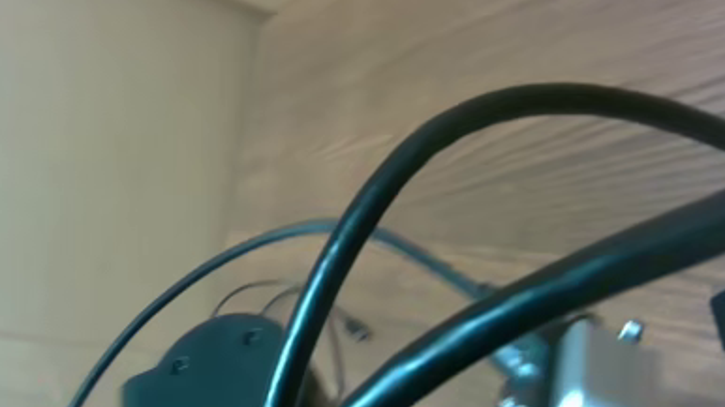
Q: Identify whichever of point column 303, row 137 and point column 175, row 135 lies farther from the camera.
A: point column 175, row 135
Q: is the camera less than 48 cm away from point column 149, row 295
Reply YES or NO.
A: NO
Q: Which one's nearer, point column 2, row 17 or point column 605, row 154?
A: point column 605, row 154
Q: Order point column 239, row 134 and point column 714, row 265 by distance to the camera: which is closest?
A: point column 714, row 265
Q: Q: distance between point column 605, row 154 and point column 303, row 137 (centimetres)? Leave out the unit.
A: 48
